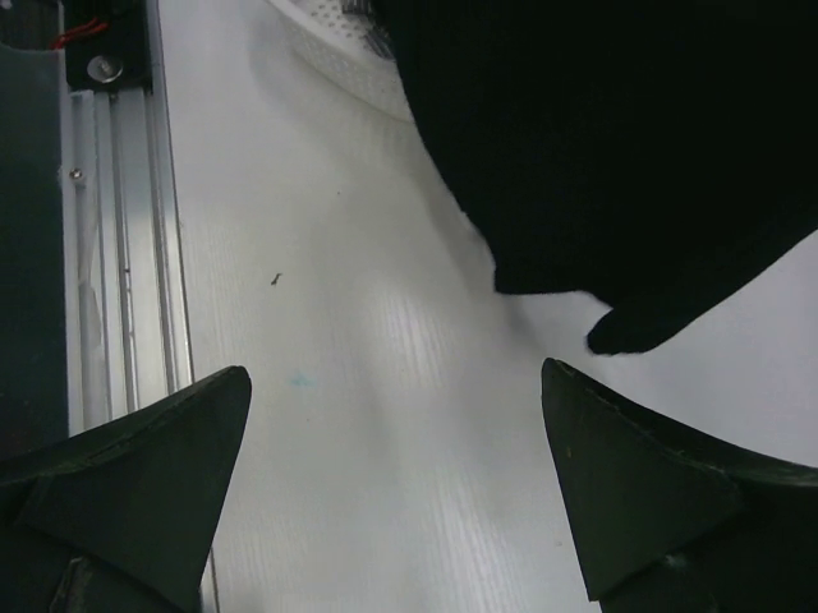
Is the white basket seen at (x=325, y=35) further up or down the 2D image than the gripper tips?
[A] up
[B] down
A
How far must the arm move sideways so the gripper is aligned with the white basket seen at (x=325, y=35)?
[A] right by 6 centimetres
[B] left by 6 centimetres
B
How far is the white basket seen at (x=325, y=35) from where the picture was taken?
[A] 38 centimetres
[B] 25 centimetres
A
